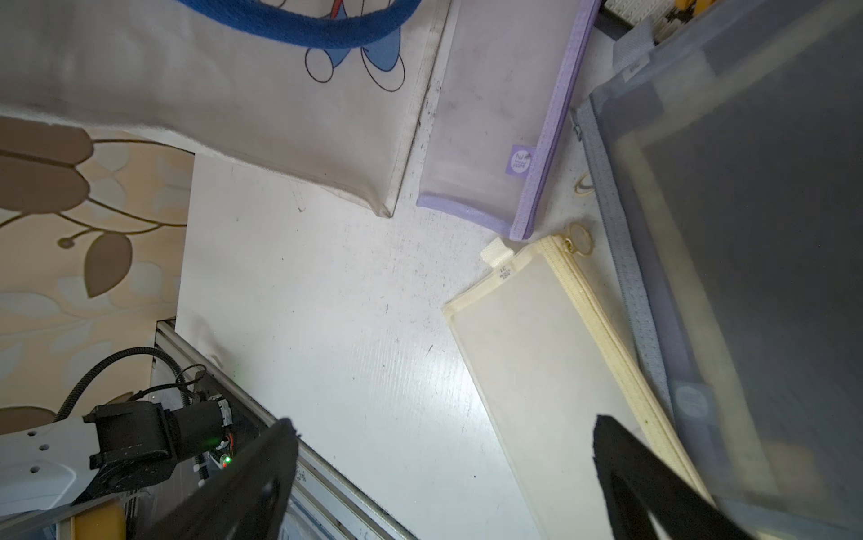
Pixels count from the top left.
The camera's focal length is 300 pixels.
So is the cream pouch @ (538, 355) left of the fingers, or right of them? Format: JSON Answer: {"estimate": "right"}
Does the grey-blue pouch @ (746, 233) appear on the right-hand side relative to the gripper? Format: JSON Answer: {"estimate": true}
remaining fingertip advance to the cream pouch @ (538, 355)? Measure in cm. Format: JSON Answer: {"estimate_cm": 11.2}
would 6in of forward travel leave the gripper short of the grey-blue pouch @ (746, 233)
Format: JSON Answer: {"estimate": false}
